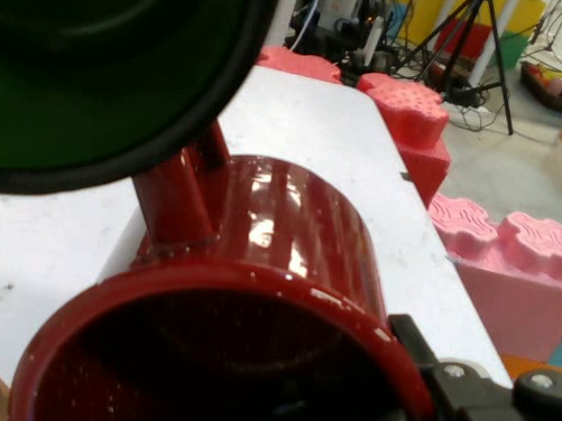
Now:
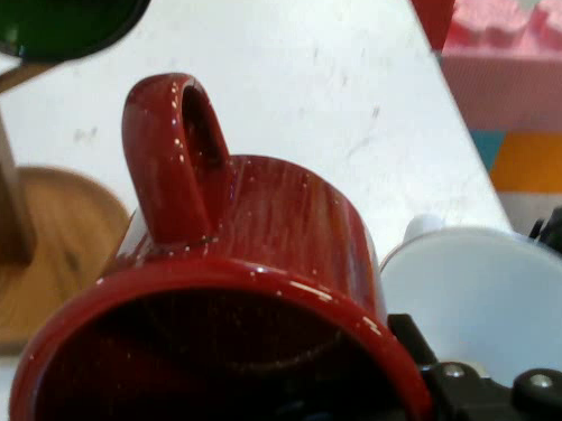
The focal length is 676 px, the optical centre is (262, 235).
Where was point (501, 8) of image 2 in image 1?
[471, 216]
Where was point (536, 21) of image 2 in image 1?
[505, 236]
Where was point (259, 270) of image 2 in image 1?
moved
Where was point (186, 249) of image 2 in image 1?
moved
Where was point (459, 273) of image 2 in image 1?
out of view
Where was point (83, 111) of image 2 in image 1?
[0, 260]
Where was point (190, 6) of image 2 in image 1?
hidden
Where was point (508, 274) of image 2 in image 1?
out of view
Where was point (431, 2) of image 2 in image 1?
hidden
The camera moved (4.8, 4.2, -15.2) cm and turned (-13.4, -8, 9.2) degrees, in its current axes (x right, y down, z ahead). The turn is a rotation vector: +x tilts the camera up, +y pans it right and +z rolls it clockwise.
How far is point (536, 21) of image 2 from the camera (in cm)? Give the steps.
Match in image 1: (505, 236)
Lens distortion: small
Corrected for the turn = (505, 236) rotated by (13.4, 8, -9.2) degrees = (612, 19)
Shift in x = 612 - 536 = 76 px
Pixels from centre = 612 - 262 = 350 px
Depth = (focal length * move right - pixels from centre * move ahead) / shift = (676 * 4.8 - 350 * (-15.2)) / 76 = (3244.8 - (-5320)) / 76 = 8564.8 / 76 = 112.7 cm
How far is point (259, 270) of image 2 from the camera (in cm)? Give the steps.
Match in image 1: it moved, so can't triangulate
Depth ≈ 12.2 cm
